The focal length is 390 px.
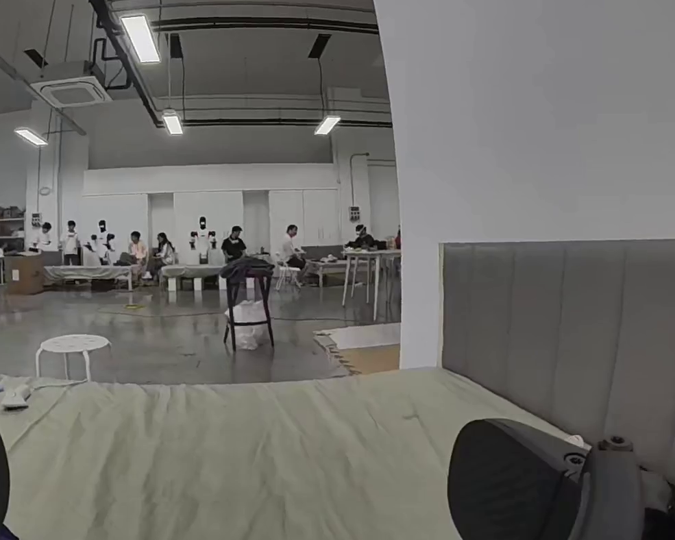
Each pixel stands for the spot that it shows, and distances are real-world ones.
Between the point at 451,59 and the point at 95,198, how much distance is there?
7.308 metres

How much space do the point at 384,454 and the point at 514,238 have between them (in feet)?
2.047

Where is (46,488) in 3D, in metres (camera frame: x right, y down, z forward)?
(-0.424, 0.365, 0.430)

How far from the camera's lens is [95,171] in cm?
640.1

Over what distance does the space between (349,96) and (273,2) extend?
10.444 feet

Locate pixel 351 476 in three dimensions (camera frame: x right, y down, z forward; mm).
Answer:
(41, 348, 613)

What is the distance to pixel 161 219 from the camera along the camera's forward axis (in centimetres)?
678.6

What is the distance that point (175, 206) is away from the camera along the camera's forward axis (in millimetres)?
6845

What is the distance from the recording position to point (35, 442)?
1.803 feet

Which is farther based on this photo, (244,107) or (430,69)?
(244,107)

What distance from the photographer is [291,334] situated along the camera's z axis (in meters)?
3.824

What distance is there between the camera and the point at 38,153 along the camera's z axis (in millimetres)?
5992

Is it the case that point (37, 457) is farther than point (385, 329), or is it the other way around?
point (385, 329)

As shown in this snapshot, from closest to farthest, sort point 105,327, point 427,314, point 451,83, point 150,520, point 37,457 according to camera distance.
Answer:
point 150,520
point 37,457
point 451,83
point 427,314
point 105,327

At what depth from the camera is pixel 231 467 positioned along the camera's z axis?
613mm

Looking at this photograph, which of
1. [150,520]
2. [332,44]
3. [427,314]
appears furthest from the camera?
[332,44]

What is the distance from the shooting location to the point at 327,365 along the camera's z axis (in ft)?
9.335

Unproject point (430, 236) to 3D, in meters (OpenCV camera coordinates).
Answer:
(0.347, -0.117, 1.430)

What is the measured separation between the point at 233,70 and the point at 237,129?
139.2cm

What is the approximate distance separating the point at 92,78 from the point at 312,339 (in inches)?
179.76

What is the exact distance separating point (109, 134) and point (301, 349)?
6.340 meters

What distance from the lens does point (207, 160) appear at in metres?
7.089

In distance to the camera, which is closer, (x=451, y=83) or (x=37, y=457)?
(x=37, y=457)
